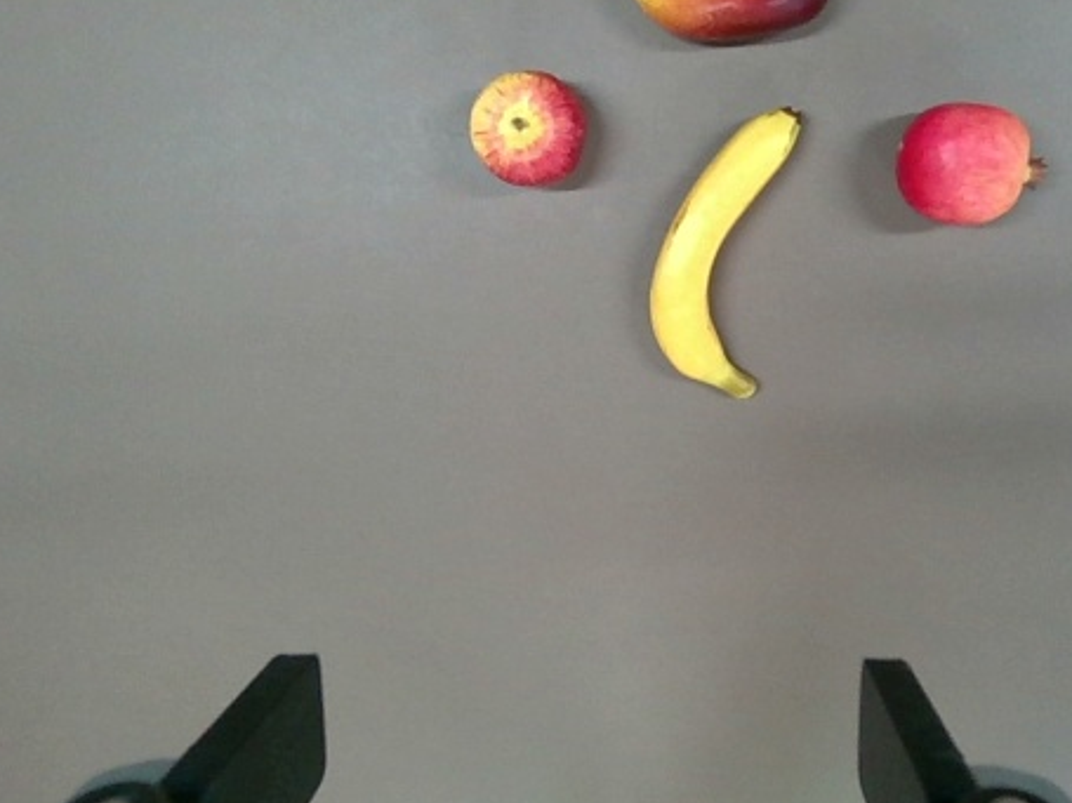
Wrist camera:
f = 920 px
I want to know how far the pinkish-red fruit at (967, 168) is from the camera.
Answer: About 536 millimeters
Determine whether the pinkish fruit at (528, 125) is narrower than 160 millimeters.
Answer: Yes
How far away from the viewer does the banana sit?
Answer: About 577 millimeters
